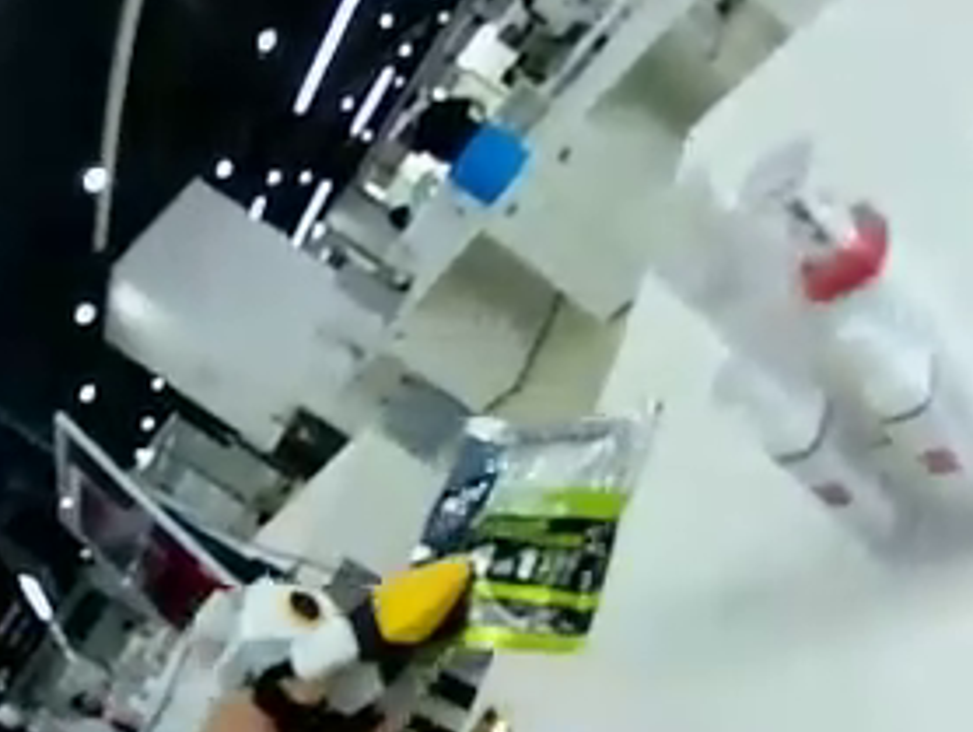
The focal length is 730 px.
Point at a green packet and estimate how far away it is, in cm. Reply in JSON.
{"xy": [533, 499], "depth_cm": 32.2}
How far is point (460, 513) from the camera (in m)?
0.34
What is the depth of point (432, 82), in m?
5.21
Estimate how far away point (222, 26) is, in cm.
388.4
